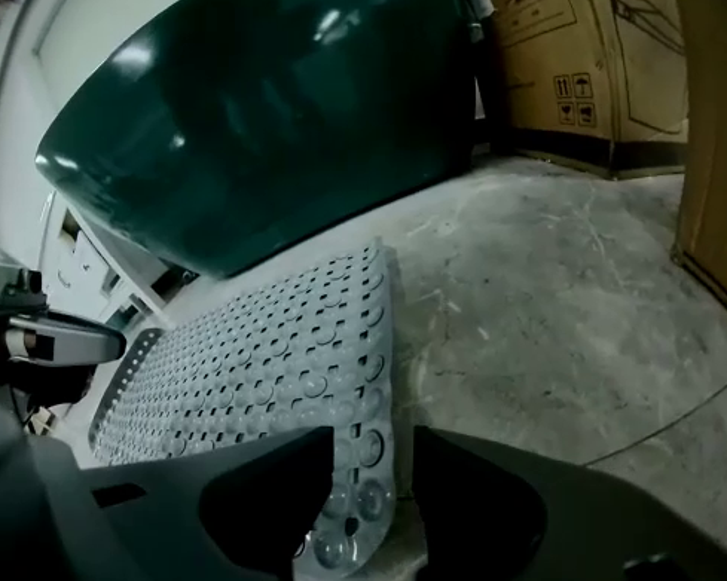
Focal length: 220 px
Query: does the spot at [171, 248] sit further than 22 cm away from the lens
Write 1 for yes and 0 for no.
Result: 1
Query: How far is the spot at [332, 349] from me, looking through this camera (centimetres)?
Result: 19.1 cm
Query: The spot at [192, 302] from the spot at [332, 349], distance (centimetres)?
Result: 64.1 cm
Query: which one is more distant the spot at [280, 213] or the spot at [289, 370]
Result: The spot at [280, 213]
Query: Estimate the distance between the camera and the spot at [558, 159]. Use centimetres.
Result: 35.0 cm
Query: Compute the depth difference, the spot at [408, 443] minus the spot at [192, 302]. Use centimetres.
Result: -48.9 cm
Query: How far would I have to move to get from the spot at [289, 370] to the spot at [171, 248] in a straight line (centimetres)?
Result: 50.9 cm
